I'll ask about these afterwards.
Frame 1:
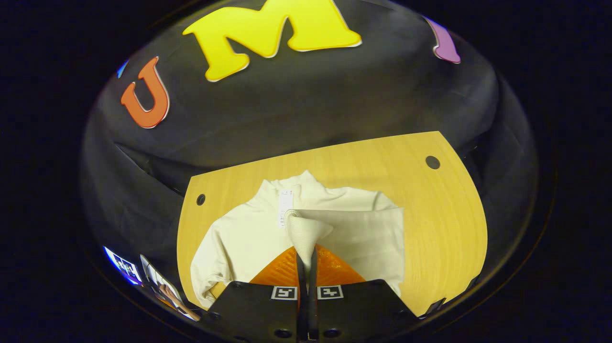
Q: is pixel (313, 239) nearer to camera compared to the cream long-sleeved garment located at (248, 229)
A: Yes.
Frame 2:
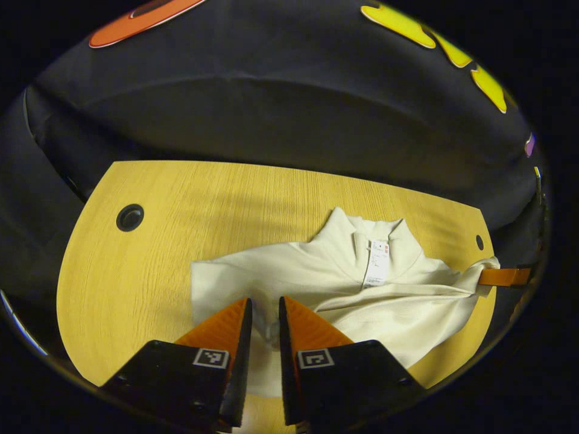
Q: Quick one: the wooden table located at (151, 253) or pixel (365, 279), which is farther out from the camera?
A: It would be pixel (365, 279).
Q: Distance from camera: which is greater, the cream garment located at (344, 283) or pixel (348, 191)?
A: Pixel (348, 191) is the more distant one.
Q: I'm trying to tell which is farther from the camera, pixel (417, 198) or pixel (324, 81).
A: That would be pixel (417, 198).
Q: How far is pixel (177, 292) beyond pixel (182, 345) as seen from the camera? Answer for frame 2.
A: About 128 millimetres.
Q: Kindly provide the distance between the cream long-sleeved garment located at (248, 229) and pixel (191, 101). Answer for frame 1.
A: 468 millimetres
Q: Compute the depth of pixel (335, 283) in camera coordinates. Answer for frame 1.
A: About 74 millimetres from the camera.
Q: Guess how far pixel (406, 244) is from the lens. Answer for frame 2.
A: Maybe 285 millimetres.
